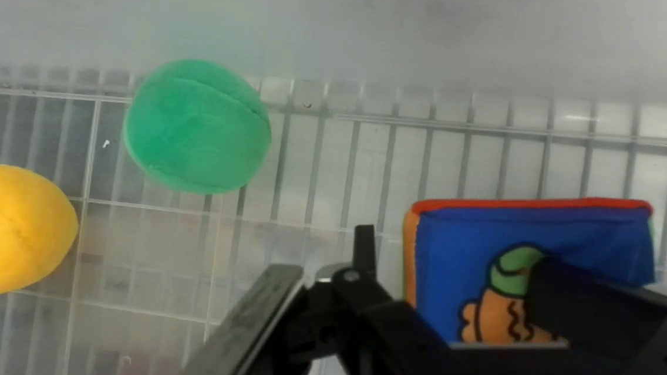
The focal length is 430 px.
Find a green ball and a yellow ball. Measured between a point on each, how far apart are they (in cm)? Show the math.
Green ball: at (196, 127), depth ≈ 19.0 cm
Yellow ball: at (29, 231), depth ≈ 21.0 cm
Offset in the image plane ≈ 10.1 cm
Depth offset = 21.0 - 19.0 = 2.0 cm
Straight-line distance = sqrt(offset in the image plane^2 + depth offset^2) = sqrt(10.1^2 + 2.0^2) = 10.3 cm
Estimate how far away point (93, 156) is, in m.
0.260
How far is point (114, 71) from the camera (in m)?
0.256
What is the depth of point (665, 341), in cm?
9.2
